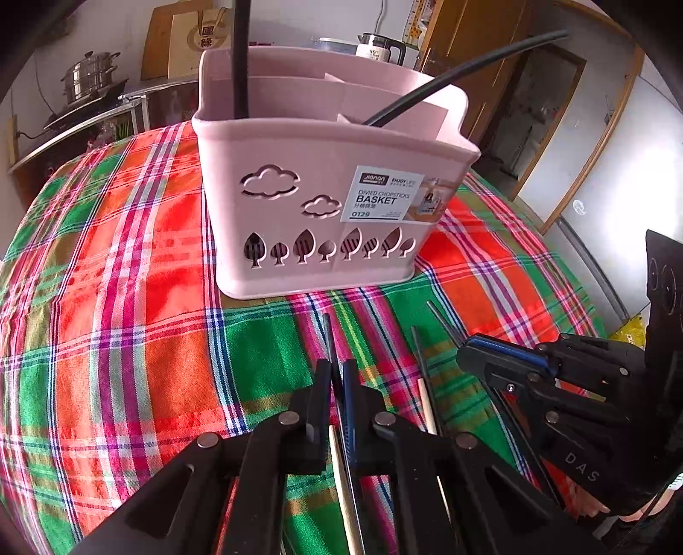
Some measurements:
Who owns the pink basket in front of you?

I can't tell who owns it from the photo.

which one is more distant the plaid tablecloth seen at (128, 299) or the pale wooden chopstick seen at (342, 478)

plaid tablecloth

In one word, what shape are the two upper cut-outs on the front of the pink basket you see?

Cloud

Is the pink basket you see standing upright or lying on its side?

Standing upright

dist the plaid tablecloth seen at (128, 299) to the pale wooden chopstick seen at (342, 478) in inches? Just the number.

6.6

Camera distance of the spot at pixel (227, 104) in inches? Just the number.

3.7

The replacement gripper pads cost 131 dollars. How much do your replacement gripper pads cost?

131 dollars

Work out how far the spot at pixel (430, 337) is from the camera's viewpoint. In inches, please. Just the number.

6.7

